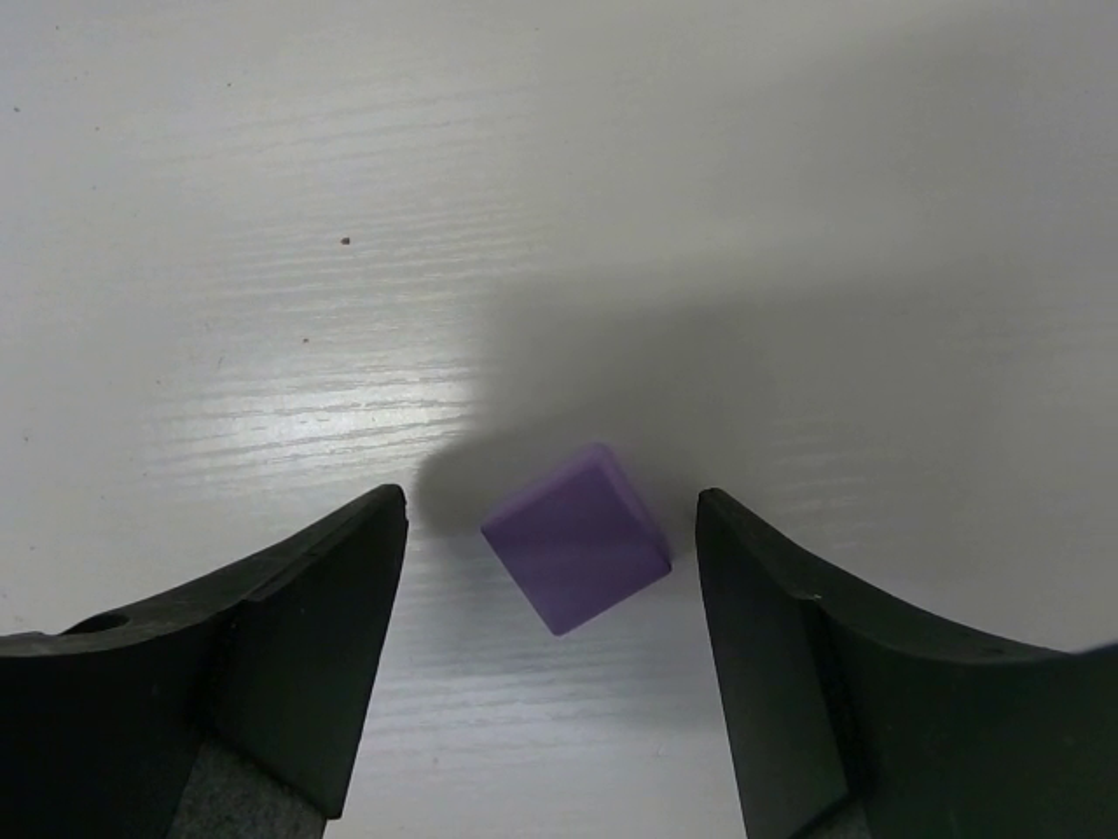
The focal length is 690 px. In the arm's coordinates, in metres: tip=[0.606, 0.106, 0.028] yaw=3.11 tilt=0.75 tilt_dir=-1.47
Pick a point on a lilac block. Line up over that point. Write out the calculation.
Lilac block: pixel (577, 537)
Going straight down, the gripper lands at: (547, 502)
Gap right in the image ≈ 0.008 m
Gap up in the image ≈ -0.004 m
Image right, in the arm's axes = (cos(yaw), sin(yaw)) = (cos(3.11), sin(3.11)) = (-1.000, 0.032)
Image up, in the arm's axes = (-sin(yaw), cos(yaw)) = (-0.032, -1.000)
Move = gap right × image right + gap up × image up = 0.008 × (-1.000, 0.032) + (-0.004) × (-0.032, -1.000) = (-0.008, 0.004) m
Target = tip + move = (0.606, 0.106) + (-0.008, 0.004) = (0.598, 0.110) m
Distance to move = √((-0.008)² + 0.004²) = 0.009 m
Lined up before moving (within 0.02 m)? 0.009 < 0.02, so yes
